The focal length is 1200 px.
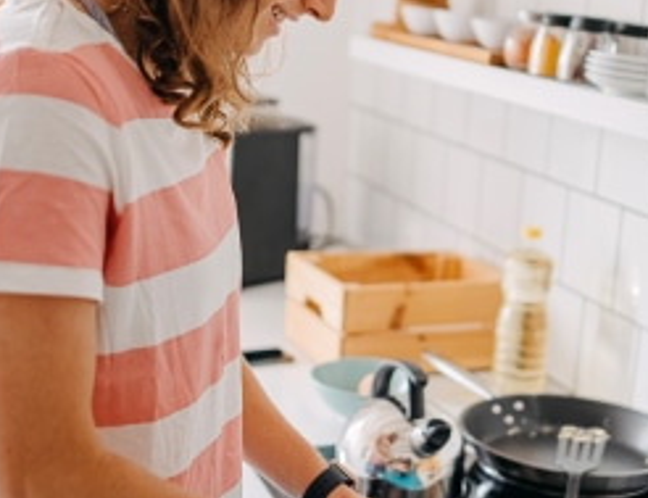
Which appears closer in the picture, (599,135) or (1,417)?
(1,417)

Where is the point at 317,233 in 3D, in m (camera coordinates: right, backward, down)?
(-0.01, -2.95, -0.04)

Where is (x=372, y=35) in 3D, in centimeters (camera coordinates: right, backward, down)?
(10, -231, -41)

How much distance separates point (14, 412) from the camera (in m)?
0.80

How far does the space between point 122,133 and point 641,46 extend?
3.01 ft

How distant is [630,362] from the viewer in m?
1.83

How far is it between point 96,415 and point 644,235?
109 cm

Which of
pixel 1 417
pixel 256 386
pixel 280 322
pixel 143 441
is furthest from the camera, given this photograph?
pixel 280 322

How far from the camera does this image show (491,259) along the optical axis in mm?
2240

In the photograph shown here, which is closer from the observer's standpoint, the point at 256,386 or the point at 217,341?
the point at 217,341

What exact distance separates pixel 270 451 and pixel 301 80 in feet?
5.75

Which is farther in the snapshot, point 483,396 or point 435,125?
point 435,125

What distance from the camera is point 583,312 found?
6.41 feet

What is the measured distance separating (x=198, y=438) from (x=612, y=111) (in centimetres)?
72

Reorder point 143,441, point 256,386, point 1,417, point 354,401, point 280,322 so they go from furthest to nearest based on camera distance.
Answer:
point 280,322 > point 354,401 > point 256,386 > point 143,441 > point 1,417

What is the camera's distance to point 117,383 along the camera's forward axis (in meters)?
0.93

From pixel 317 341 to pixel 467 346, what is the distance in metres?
0.26

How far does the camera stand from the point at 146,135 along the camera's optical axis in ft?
2.97

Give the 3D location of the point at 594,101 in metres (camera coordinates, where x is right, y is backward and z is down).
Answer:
(0.34, -1.49, -0.19)

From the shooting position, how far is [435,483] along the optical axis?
1.55m

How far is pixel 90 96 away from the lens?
0.85 metres

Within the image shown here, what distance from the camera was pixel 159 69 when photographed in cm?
92

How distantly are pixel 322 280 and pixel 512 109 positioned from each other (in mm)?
470
